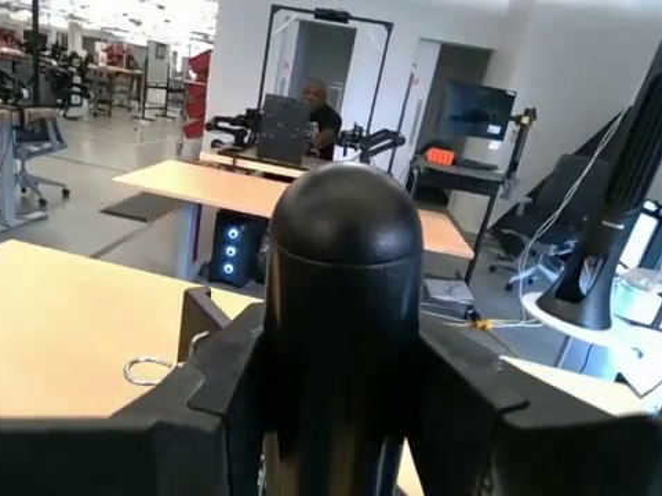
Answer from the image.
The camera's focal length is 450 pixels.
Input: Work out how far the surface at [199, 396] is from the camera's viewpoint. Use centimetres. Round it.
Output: Looks like 6 centimetres.
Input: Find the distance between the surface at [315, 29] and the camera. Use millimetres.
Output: Depth: 3823 millimetres.
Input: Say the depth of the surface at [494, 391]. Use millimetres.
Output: Close to 67 millimetres.
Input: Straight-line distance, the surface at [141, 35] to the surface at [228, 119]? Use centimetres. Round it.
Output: Estimated: 223 centimetres.
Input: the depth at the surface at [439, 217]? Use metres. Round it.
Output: I'd estimate 2.74 metres.
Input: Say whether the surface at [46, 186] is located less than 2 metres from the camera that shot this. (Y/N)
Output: N
